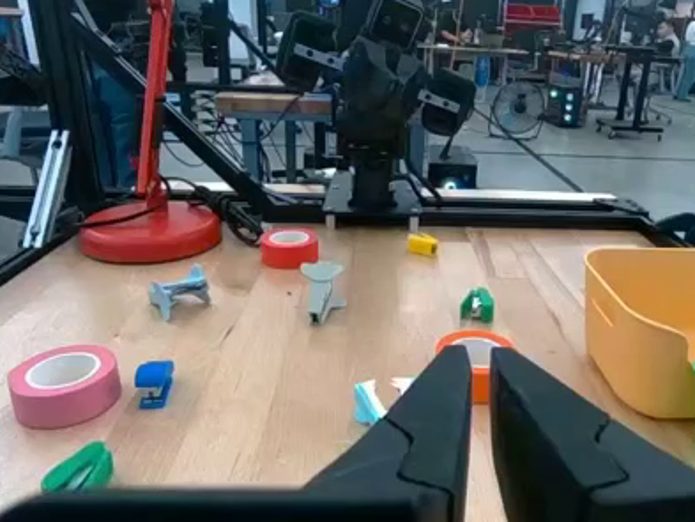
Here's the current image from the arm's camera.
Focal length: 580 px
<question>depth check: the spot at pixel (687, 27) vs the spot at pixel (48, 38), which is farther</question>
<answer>The spot at pixel (687, 27) is more distant.</answer>
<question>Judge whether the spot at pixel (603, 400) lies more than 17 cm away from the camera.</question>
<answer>Yes</answer>
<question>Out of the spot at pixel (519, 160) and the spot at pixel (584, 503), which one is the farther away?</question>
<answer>The spot at pixel (519, 160), by depth.</answer>
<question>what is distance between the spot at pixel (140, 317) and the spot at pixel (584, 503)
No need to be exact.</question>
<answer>Roughly 51 cm.</answer>
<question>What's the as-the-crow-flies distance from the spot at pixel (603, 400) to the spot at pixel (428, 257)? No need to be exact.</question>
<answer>It comes to 30 cm.</answer>
